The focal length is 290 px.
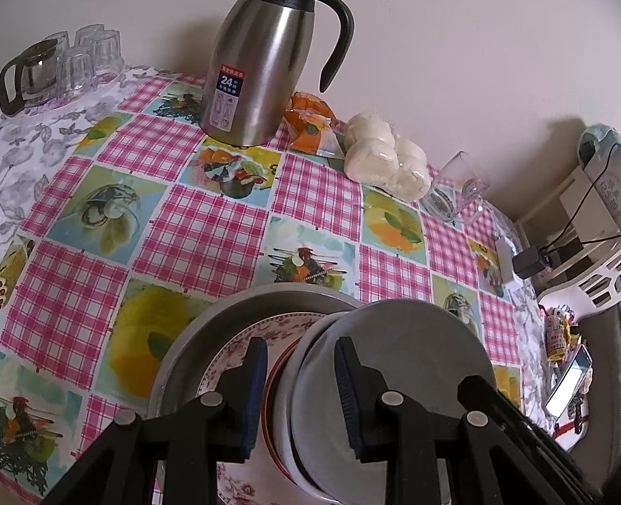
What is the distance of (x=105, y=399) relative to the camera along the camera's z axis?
0.171 m

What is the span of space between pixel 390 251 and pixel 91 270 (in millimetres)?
363

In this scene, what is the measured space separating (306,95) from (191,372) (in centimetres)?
45.4

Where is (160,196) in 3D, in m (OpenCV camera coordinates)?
(-0.170, -0.066, 0.291)

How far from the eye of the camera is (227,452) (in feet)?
0.202

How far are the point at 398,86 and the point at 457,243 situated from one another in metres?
0.318

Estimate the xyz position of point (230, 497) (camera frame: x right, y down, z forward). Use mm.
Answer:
(-51, 159, 131)

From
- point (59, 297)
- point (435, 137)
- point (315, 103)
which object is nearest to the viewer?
point (59, 297)

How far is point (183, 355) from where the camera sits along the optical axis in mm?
168

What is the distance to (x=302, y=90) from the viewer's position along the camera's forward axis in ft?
1.624

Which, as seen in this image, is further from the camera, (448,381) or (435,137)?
(435,137)

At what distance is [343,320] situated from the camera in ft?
0.442

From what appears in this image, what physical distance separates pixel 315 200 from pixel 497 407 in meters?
0.318

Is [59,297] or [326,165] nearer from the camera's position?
[59,297]

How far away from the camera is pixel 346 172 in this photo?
416 mm

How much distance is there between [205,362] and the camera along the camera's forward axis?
17.5 cm

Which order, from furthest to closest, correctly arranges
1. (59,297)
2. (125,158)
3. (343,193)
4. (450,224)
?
(450,224), (343,193), (125,158), (59,297)

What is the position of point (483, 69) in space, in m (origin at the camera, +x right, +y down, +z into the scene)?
(0.343, -0.366, 0.404)

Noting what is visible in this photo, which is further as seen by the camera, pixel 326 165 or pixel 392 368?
pixel 326 165

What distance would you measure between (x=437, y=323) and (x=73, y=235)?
333mm

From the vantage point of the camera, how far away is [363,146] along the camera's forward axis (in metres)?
0.386

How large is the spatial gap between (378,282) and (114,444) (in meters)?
0.328

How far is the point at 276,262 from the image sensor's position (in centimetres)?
30.6
